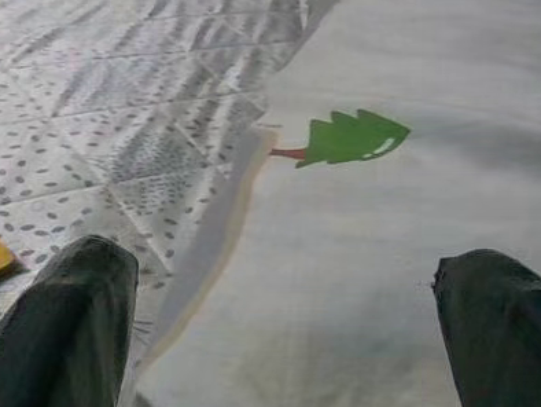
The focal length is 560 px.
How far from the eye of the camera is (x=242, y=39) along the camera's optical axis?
688 millimetres

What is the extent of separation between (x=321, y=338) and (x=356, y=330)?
0.012 metres

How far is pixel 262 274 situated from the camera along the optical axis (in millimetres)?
207

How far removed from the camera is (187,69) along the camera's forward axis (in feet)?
1.941

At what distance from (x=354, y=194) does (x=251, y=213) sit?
0.042 metres

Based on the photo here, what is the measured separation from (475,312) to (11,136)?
42.2 centimetres

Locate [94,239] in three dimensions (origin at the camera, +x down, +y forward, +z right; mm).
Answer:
(6, 95, -31)

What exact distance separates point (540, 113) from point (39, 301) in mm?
212

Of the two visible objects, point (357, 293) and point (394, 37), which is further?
point (394, 37)

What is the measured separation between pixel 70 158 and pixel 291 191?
0.255m

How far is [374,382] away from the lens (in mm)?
181

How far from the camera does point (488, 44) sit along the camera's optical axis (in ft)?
0.929

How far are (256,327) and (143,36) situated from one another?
0.524 metres

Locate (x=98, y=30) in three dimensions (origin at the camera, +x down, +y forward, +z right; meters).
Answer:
(-0.193, 0.636, -0.195)

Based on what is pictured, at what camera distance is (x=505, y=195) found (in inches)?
7.92

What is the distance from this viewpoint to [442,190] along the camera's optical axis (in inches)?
8.22

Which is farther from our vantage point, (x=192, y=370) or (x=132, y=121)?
(x=132, y=121)

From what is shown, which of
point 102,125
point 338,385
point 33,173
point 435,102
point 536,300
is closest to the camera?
point 536,300

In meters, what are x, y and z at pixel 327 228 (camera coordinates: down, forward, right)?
(0.010, 0.210, 0.021)

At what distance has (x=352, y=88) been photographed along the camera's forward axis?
0.280 m

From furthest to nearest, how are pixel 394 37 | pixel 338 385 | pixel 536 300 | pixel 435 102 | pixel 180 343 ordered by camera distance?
pixel 394 37
pixel 435 102
pixel 180 343
pixel 338 385
pixel 536 300

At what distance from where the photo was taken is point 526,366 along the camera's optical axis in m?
0.072
